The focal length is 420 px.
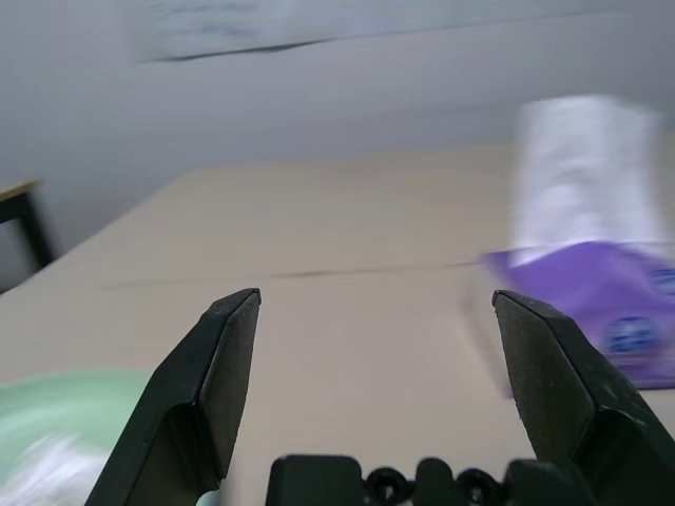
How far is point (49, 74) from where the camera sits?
47.81 inches

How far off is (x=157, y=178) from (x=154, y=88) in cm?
27.8

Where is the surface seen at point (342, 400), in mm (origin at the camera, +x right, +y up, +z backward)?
(3, -91, -263)

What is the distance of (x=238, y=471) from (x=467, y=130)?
117.2 centimetres

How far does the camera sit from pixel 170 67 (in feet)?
3.896

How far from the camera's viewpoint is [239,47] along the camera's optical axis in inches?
45.51

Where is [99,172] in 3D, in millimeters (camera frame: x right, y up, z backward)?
(-781, 280, -1341)

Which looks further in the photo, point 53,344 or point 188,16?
point 188,16

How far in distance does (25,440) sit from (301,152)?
1116mm

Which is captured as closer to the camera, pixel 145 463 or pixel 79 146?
pixel 145 463

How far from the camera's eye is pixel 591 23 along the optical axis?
3.493ft

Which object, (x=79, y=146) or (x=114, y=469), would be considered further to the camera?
(x=79, y=146)

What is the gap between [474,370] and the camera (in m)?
0.277

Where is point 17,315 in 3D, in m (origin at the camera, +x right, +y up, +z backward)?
(-0.309, -0.056, -0.394)

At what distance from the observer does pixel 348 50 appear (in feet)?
3.728

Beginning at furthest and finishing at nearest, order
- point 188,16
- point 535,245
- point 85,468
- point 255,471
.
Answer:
point 188,16, point 535,245, point 255,471, point 85,468

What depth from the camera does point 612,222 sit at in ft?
0.849

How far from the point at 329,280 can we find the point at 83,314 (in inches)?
9.21

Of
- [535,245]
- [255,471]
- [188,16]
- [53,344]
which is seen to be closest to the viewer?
[255,471]

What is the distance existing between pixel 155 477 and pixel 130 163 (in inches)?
56.95

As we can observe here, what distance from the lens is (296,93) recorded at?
3.912ft

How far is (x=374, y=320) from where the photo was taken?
0.339 meters

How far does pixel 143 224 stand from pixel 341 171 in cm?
36.7
